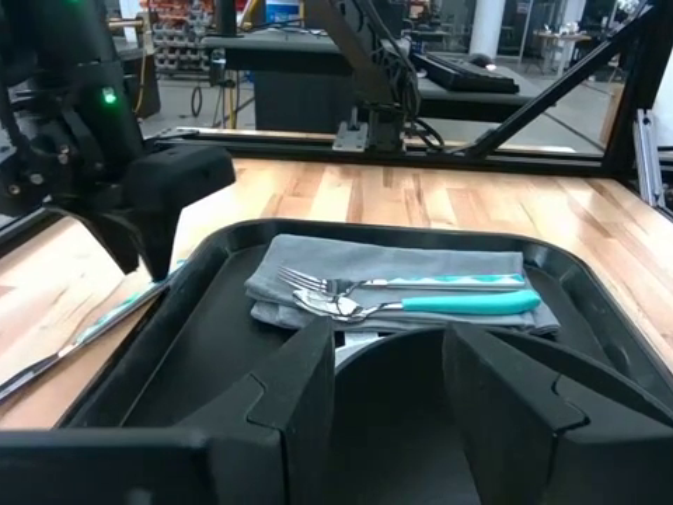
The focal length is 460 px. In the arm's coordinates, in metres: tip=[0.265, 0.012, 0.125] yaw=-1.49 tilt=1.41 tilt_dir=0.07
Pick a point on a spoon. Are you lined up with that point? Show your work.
Spoon: at (429, 303)
Going straight down, the gripper lands: below the image
Offset right in the image ≈ 0.058 m
Offset up in the image ≈ 0.206 m
Image right, in the arm's axes = (cos(yaw), sin(yaw)) = (cos(-1.49), sin(-1.49)) = (0.081, -0.997)
Image up, in the arm's axes = (-sin(yaw), cos(yaw)) = (0.997, 0.081)
Move = offset right · image right + offset up · image up = 0.058 · (0.081, -0.997) + 0.206 · (0.997, 0.081) = (0.210, -0.041) m
New position = tip + move = (0.265, 0.012) + (0.210, -0.041) = (0.475, -0.029) m
Distance to move = √(0.210² + (-0.041)²) = 0.214 m
Lined up (within 0.02 m)? 0.214 ≥ 0.02, so no
